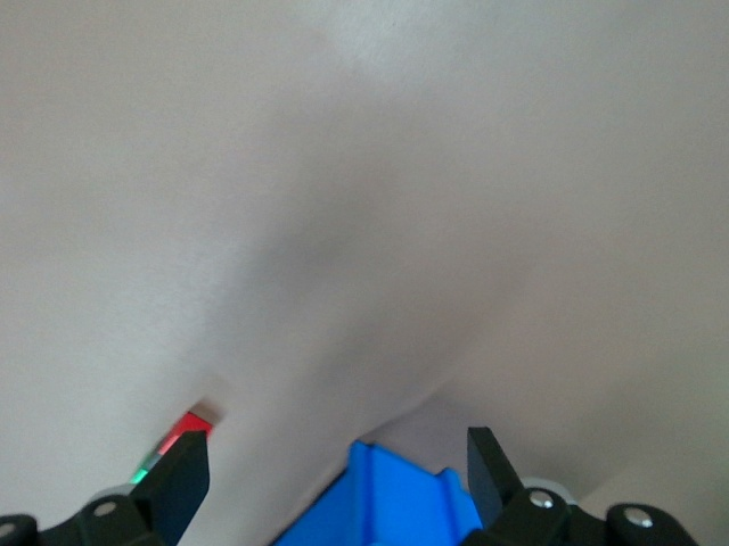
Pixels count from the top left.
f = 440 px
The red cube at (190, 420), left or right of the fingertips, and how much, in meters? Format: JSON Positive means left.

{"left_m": 0.182}

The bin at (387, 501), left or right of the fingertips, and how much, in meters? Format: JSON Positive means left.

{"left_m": -0.034}

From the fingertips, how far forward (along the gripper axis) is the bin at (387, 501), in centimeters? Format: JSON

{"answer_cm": 25.7}

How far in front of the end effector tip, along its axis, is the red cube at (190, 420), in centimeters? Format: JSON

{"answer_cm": 31.0}

